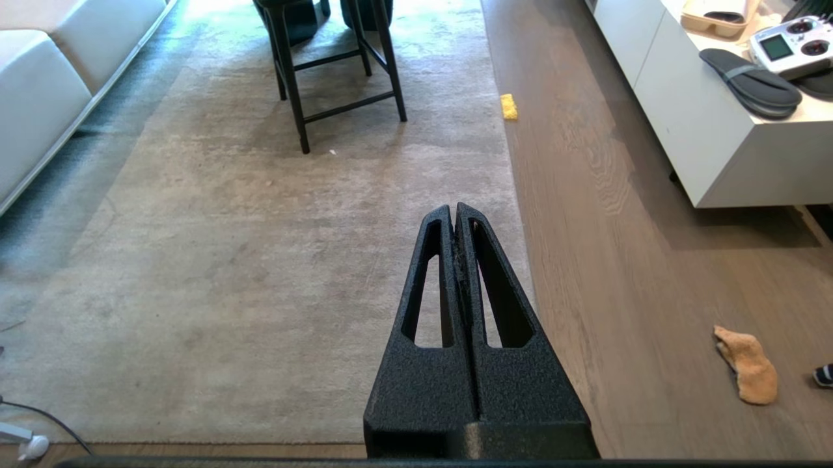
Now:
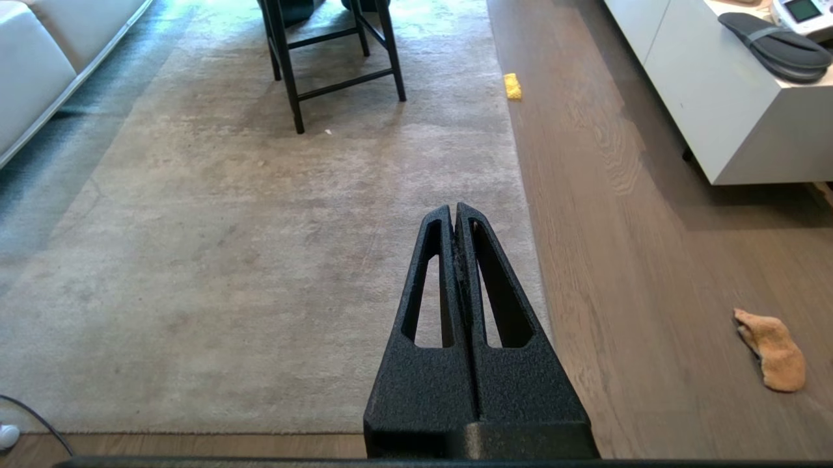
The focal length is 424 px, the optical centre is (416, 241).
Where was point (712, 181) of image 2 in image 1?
[695, 204]
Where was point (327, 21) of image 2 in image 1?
[330, 40]
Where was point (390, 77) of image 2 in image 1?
[392, 97]
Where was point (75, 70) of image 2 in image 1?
[91, 92]
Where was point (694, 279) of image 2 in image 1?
[677, 297]
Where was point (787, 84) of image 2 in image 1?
[760, 120]
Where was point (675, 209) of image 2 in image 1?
[662, 229]
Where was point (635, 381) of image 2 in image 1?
[620, 395]
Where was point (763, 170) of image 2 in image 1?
[742, 195]
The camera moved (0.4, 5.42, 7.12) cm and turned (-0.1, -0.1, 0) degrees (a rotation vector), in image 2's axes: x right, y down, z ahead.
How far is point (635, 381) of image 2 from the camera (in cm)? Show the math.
In image 1: (620, 395)
Lens distortion: small
With the camera's turn undone = (620, 395) rotated by (0.1, 0.1, 0) degrees = (621, 394)
Disparity in x = 621 - 635 = -14 px
Pixels from centre = 621 - 416 = 205 px
Depth = (focal length × move right - pixels from centre × move ahead) / disparity = (424 × 0.4 - 205 × 7.12) / (-14) = (169.6 - 1459.6) / (-14) = -1290 / (-14) = 92.1 cm
